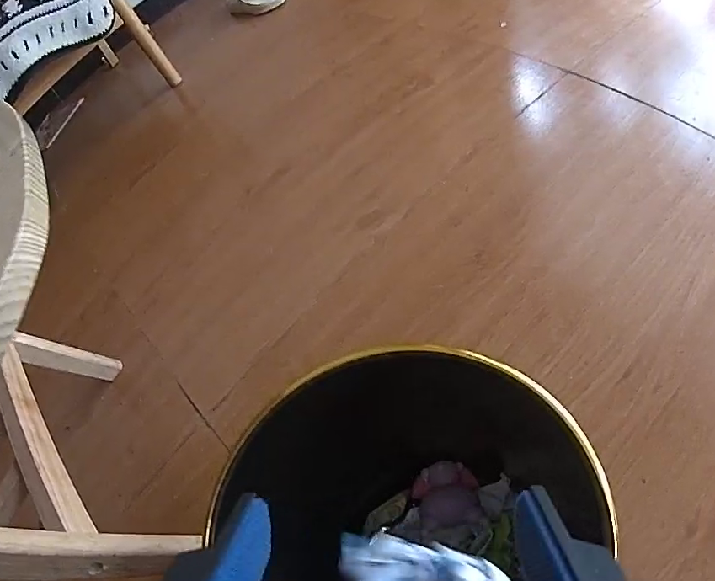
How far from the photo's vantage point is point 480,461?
0.433 meters

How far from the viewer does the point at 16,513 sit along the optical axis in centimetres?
40.1

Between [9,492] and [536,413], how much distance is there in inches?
19.79

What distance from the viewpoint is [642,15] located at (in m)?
0.853

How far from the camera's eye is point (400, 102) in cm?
87.5

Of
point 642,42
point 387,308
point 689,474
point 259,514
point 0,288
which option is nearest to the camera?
point 259,514

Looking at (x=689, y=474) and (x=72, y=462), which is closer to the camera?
(x=689, y=474)

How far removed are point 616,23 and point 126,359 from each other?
3.621ft

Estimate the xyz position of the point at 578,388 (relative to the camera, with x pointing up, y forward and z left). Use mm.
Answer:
(-101, 515, -238)

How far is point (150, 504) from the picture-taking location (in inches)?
24.04

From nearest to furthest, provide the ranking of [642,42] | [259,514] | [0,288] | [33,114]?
[259,514] → [0,288] → [642,42] → [33,114]

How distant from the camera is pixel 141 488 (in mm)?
628

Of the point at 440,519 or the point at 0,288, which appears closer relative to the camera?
the point at 0,288

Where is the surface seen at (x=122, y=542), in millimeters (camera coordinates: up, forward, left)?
(-213, 383, 214)

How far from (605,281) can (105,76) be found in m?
1.699

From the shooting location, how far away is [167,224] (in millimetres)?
905

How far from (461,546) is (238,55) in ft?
3.999

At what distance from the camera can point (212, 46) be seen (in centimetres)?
130.9

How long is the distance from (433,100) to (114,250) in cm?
64.9

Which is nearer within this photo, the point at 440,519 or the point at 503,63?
the point at 440,519

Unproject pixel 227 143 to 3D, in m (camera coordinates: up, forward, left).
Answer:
(0.297, 0.979, 0.257)

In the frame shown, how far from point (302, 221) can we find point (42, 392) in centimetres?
56.4

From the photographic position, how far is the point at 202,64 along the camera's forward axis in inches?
49.42
